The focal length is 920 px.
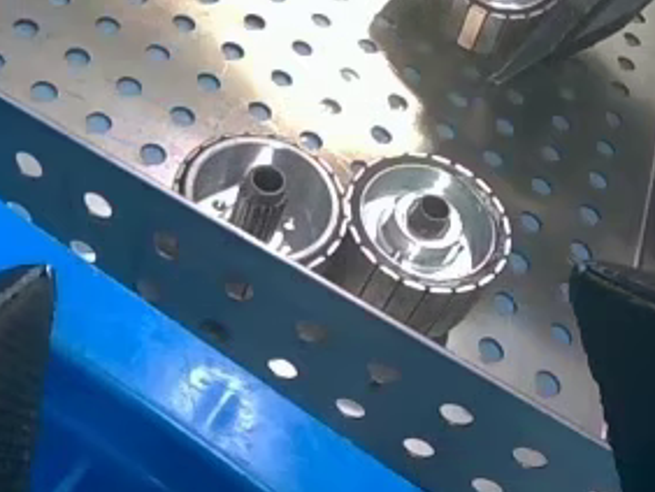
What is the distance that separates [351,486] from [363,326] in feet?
0.18

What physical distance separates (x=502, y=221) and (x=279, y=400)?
0.336 ft

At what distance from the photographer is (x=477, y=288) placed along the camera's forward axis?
19.3 centimetres

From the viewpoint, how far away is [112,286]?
11.3cm

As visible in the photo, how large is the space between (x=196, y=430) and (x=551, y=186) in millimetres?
178

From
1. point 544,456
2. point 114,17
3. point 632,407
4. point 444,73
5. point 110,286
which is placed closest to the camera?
point 632,407

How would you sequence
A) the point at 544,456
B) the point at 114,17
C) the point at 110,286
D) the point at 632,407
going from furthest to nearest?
1. the point at 114,17
2. the point at 544,456
3. the point at 110,286
4. the point at 632,407

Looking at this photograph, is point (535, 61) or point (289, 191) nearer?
point (289, 191)

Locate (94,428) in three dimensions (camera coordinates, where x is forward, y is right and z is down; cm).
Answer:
(11.2, -2.9, 2.3)

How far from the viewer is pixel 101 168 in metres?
0.16

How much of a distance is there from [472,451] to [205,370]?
80mm

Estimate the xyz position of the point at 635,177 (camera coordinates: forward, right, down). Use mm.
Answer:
(277, 89, -20)

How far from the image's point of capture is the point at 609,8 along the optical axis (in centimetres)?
26.3

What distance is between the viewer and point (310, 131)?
23.7 centimetres

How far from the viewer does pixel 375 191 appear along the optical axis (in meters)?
0.20

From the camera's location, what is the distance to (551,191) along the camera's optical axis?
26.2 centimetres

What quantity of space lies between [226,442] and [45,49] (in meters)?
0.14

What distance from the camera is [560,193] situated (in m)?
0.26

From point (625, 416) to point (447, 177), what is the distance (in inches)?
4.54

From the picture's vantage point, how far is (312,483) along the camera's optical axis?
0.354 ft

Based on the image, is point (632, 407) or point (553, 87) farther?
point (553, 87)

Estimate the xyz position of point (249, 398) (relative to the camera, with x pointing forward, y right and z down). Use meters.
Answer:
(0.111, -0.010, 0.018)

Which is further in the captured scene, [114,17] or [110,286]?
[114,17]
